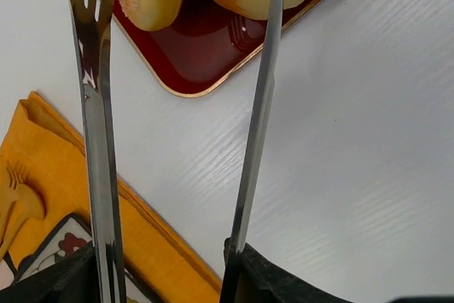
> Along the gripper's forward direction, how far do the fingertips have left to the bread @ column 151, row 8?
0.101 metres
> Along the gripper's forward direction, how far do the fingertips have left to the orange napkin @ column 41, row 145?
0.140 metres
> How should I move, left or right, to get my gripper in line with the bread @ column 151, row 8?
left
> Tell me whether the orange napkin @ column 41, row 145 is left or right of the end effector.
left
